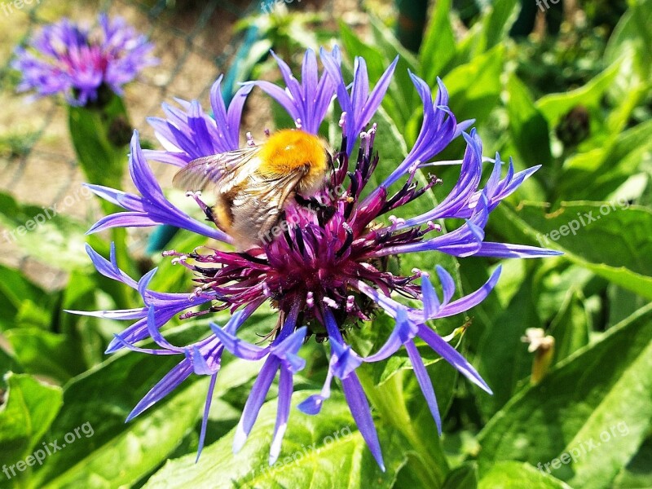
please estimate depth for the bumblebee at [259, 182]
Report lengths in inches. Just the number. 5
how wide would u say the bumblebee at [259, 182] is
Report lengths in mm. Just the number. 9
